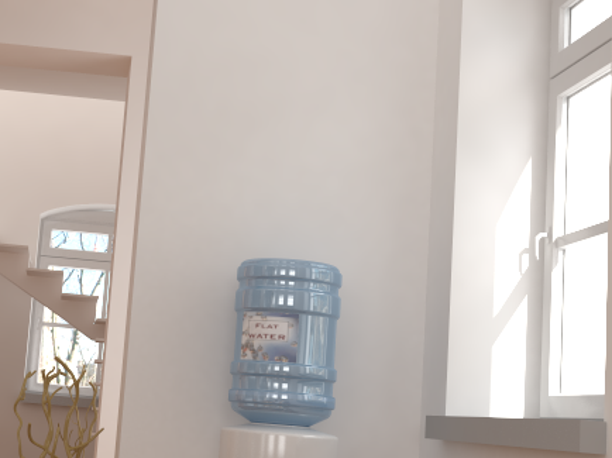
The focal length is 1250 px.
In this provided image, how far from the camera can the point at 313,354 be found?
4354 millimetres

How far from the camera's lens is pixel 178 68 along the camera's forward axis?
483 centimetres

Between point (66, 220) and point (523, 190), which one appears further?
point (66, 220)

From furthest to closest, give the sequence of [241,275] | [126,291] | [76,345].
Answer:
[76,345] → [126,291] → [241,275]

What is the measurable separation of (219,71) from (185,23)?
232 mm

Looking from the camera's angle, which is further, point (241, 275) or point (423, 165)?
point (423, 165)

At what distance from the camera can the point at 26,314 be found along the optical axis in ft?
35.5

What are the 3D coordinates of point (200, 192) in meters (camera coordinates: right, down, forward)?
(-0.40, -0.14, 4.78)

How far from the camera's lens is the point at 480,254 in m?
4.64

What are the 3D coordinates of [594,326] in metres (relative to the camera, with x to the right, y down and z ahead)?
(1.03, 0.35, 4.68)

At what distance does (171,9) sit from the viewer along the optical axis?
4857 mm

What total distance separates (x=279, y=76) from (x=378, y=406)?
52.0 inches

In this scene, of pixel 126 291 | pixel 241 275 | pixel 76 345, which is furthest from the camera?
pixel 76 345

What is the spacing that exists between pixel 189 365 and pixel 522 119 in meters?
1.53

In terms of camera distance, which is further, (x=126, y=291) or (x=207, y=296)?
(x=126, y=291)

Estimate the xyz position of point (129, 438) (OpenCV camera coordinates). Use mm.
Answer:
(-653, 777, 4596)

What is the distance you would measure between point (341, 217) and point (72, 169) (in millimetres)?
6621

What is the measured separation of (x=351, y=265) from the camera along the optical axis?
4854 mm

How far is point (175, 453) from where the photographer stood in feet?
15.2

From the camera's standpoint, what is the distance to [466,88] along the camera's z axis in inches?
186

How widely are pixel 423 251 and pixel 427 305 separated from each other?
21 centimetres

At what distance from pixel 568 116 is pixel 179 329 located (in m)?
1.61

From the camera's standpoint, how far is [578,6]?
15.4ft
